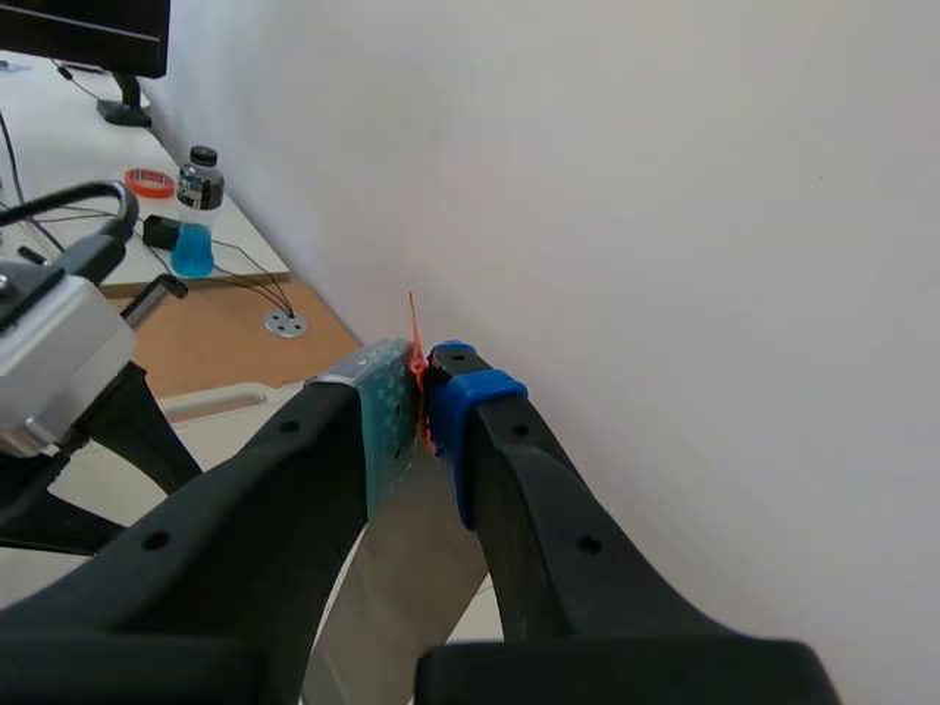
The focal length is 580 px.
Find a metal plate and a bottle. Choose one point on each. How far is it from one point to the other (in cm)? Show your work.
Metal plate: at (285, 326), depth: about 100.4 cm
Bottle: at (200, 187), depth: about 91.3 cm
Offset in the image plane: about 24.5 cm
Depth offset = 100.4 - 91.3 = 9.1 cm
Distance = sqrt(offset in the image plane^2 + depth offset^2) = sqrt(24.5^2 + 9.1^2) = 26.1 cm
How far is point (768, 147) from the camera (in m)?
0.53
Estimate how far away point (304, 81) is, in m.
1.03
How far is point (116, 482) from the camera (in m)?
0.43
